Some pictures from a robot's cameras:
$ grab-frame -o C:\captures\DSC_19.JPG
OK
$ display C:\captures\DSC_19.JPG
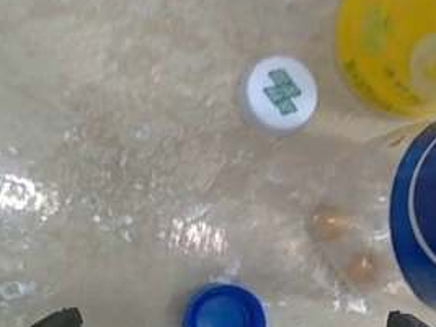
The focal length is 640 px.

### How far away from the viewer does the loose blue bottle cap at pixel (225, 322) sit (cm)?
24.1

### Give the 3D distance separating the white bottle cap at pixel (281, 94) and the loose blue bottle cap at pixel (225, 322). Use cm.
9.1

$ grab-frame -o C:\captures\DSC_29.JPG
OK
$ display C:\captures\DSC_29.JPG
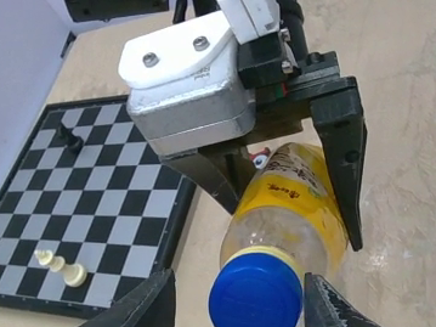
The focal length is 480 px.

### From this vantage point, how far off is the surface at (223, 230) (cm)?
50.8

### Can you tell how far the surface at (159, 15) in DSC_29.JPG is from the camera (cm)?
83.1

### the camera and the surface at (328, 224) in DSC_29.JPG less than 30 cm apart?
yes

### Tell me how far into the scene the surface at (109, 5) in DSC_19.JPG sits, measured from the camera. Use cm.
25.3

